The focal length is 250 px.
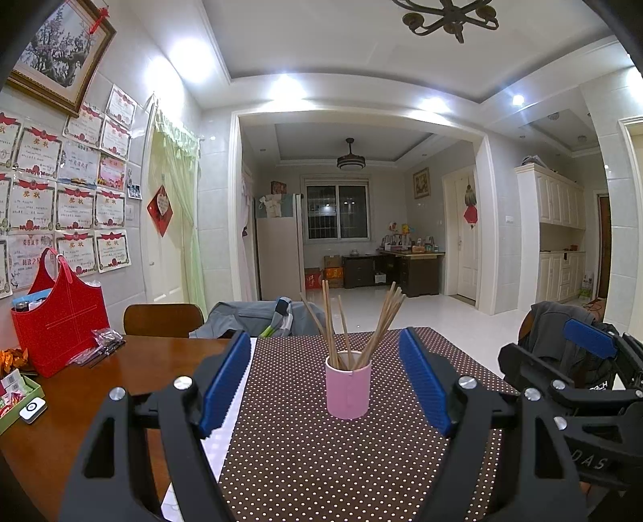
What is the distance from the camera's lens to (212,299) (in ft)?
7.467

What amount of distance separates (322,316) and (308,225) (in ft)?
13.915

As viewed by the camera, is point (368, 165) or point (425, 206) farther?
point (368, 165)

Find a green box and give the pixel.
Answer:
(18, 398)

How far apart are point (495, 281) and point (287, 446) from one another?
10.435 ft

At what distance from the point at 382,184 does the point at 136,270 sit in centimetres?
480.0

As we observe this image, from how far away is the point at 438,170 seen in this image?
3.707 metres

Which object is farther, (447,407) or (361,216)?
(361,216)

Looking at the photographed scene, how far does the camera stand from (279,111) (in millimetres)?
2145

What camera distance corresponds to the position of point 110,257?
904 millimetres

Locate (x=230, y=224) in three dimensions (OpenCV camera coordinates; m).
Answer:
(-0.890, -0.417, 2.229)

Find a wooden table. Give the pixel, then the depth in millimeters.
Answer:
[133,370], 481 millimeters

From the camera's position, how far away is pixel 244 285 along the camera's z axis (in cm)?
244.7

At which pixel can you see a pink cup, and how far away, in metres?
[348, 392], 0.373 metres

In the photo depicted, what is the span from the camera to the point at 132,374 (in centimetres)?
46.1

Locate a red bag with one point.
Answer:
(60,317)

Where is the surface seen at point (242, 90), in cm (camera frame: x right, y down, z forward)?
(-77.6, -171.2, 183.9)

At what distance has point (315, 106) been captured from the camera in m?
2.170

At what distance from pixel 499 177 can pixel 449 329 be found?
2.038m

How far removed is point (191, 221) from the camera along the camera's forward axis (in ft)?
6.714

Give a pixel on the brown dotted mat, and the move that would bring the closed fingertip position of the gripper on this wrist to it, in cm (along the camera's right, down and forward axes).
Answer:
[322,462], offset (-0.2, 24.9, 14.9)

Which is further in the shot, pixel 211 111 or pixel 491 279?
pixel 491 279
